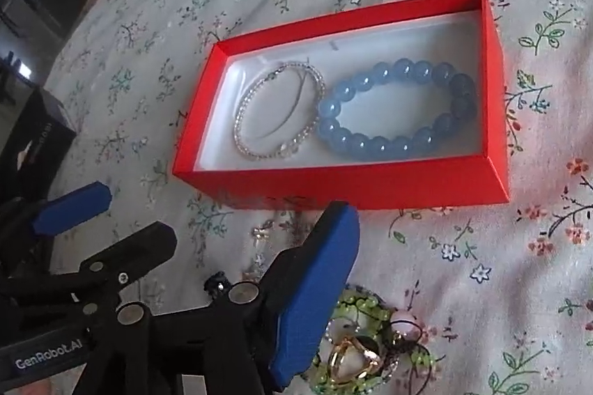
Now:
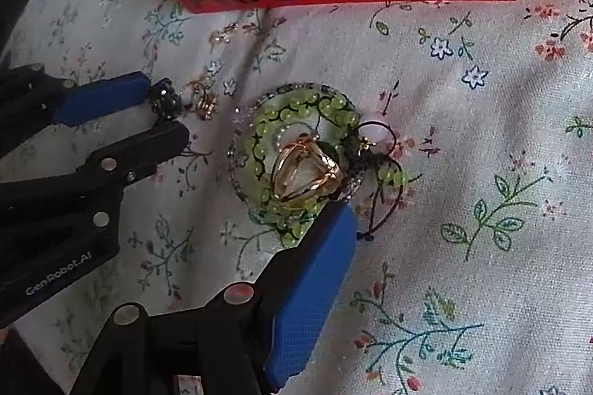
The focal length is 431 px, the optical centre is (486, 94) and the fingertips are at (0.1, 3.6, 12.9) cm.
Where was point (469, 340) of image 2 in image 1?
out of view
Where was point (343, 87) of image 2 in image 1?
[374, 286]
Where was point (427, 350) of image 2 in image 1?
out of view
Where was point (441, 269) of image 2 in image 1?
out of view
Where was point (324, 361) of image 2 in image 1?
out of view
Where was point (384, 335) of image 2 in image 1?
out of view
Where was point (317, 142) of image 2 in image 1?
[358, 338]
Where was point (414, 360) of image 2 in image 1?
out of view
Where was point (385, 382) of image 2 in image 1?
out of view
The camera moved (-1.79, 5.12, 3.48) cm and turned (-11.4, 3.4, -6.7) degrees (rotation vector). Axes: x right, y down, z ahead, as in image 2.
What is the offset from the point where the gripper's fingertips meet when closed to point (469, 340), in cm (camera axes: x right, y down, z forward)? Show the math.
Match in image 1: out of view, so can't triangulate
Depth by eye: about 12.6 cm
Right of the camera: about -0.6 cm
Down from the camera: about 8.1 cm
From the fingertips = (right, down, depth) - fingertips = (-0.6, 8.1, 12.6) - (0.1, 3.6, 12.9) = (-0.7, 4.5, -0.3) cm
Between the fingers? no
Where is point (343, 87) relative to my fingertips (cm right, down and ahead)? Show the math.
Match in image 1: (374, 286)
Lens distortion: too large to triangulate
Depth by eye: about 17.0 cm
Right of the camera: about -5.9 cm
Down from the camera: about -0.3 cm
From the fingertips = (right, down, depth) - fingertips = (-5.9, -0.3, 17.0) - (0.1, 3.6, 12.9) = (-6.0, -3.9, 4.1) cm
Between the fingers? no
